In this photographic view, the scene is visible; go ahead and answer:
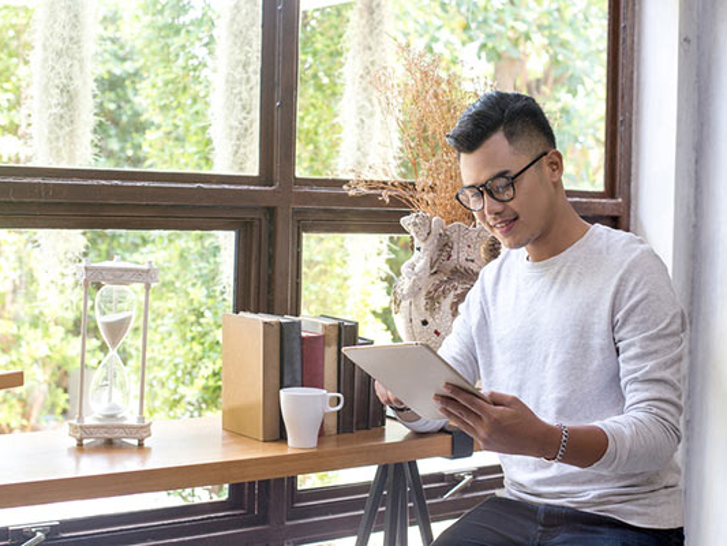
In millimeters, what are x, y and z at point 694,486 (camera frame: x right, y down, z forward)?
(979, 630, 2676)

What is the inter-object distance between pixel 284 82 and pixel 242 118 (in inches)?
5.9

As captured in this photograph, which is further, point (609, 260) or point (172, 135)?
point (172, 135)

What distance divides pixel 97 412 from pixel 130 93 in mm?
837

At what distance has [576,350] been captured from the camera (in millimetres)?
1793

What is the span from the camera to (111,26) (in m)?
2.23

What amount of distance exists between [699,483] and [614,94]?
4.20 feet

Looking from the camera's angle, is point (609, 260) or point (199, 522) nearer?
point (609, 260)

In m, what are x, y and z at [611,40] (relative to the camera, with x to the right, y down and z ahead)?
(0.83, -0.77, 3.01)

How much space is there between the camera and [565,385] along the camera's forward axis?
5.90ft

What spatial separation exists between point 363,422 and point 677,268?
1.22 metres

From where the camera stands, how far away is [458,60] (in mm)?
2744

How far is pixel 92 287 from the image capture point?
223 centimetres

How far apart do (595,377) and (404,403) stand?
41cm

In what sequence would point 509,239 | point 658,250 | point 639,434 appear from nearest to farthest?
point 639,434
point 509,239
point 658,250

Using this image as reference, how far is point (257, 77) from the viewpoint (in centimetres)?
241

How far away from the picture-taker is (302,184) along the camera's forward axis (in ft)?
8.10

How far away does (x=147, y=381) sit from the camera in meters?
2.33

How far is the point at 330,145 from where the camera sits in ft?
8.35

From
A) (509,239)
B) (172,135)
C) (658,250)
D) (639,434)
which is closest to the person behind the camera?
(639,434)

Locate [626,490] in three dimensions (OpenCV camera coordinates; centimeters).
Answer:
(50, 41, 172)

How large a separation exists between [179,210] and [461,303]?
76cm

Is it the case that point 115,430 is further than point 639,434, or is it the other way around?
point 115,430
